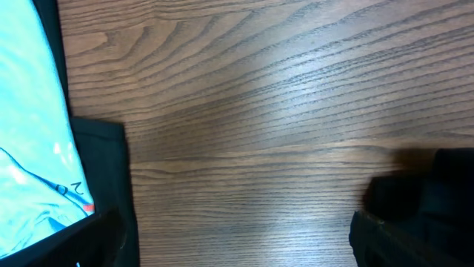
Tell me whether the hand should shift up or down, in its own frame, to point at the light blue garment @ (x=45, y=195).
In the end effector's frame, the vertical direction toward the light blue garment @ (x=45, y=195) is down.
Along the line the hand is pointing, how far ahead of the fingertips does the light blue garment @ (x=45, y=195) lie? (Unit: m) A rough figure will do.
The light blue garment @ (x=45, y=195) is 0.10 meters ahead.
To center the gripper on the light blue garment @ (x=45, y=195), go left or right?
Going by the photo, left.
